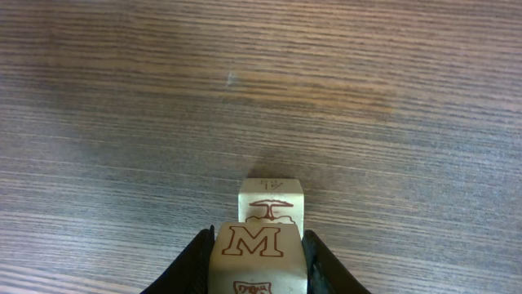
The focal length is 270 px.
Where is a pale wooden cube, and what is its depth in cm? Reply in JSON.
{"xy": [258, 261], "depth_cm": 7.8}
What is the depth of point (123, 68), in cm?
14.8
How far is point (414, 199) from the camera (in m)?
0.147
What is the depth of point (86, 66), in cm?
14.9
